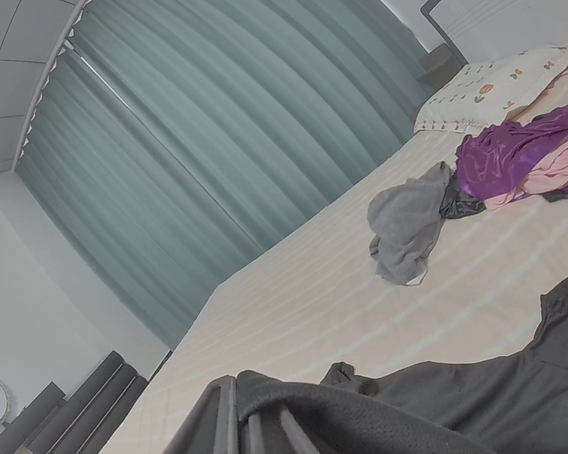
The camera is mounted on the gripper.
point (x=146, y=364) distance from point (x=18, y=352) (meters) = 1.28
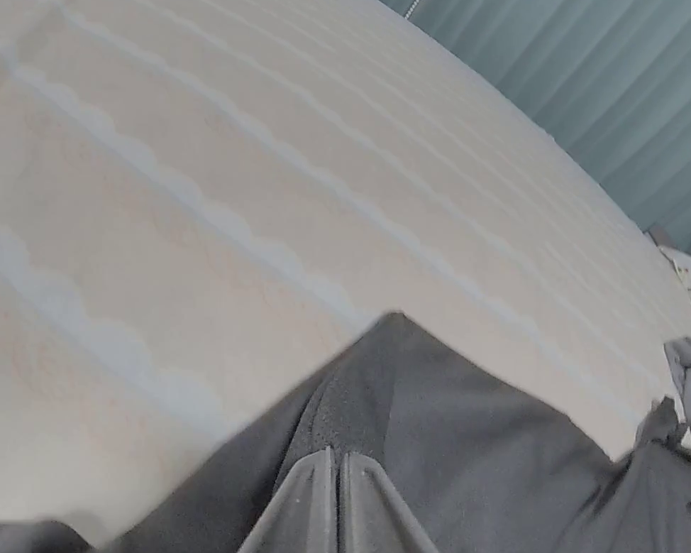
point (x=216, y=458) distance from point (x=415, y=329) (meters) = 0.11
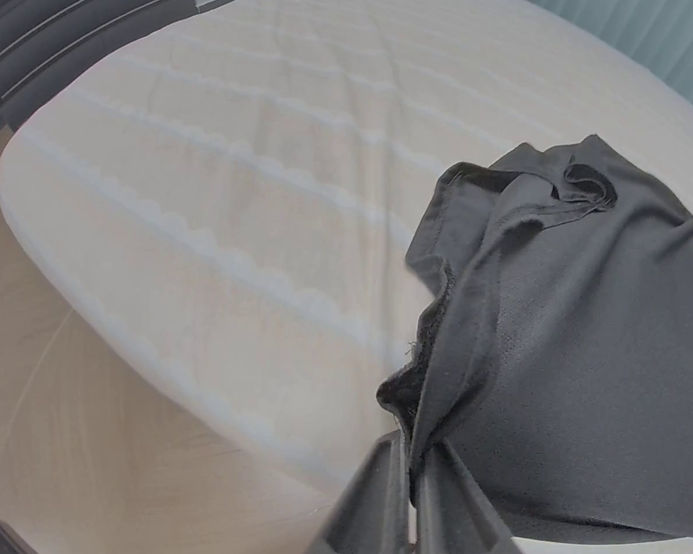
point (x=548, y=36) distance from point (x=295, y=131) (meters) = 0.71
